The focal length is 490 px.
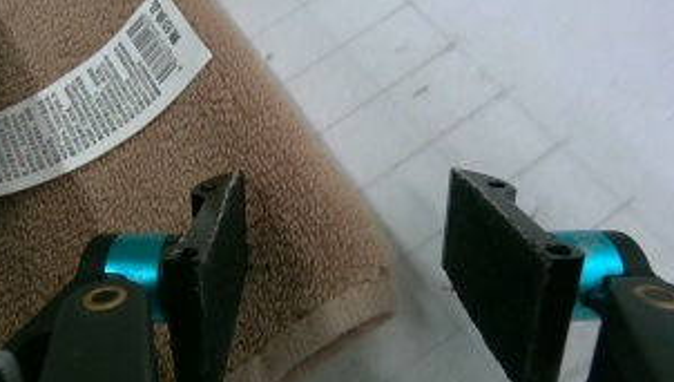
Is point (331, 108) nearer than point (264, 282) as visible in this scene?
No

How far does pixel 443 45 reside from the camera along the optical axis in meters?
0.135

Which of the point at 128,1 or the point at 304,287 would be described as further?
the point at 128,1

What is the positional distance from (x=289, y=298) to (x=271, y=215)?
1.7 centimetres

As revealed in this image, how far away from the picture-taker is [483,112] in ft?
0.414

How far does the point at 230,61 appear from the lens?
114 millimetres

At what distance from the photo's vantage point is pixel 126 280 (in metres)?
0.068

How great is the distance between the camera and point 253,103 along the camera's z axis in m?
0.108

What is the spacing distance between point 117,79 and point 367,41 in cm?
6.9

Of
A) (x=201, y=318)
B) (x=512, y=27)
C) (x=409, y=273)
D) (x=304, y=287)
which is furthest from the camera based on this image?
(x=512, y=27)

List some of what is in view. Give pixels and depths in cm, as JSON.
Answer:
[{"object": "label", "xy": [85, 97], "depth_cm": 12.3}]

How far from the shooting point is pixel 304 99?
13.2cm

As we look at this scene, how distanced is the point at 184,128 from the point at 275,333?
0.170 feet

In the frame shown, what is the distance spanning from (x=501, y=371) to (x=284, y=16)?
0.109 meters

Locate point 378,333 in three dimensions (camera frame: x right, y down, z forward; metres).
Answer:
(0.009, 0.031, 0.107)

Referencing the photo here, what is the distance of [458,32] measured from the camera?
13.6 centimetres

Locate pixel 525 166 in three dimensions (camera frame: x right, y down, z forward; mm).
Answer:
(45, -6, 120)

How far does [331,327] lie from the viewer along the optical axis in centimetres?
10.4
